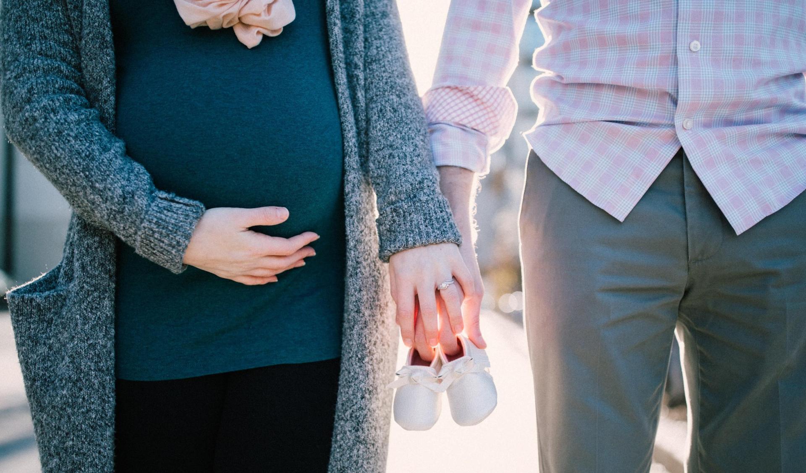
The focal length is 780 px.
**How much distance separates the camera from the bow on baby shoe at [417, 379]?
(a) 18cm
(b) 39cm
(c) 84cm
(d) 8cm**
c

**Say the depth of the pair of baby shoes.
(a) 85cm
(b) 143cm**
a

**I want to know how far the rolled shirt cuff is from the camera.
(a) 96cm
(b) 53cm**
a

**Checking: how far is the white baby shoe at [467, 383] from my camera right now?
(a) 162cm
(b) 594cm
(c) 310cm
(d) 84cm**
d

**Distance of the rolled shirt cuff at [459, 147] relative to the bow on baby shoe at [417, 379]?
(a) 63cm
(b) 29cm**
b

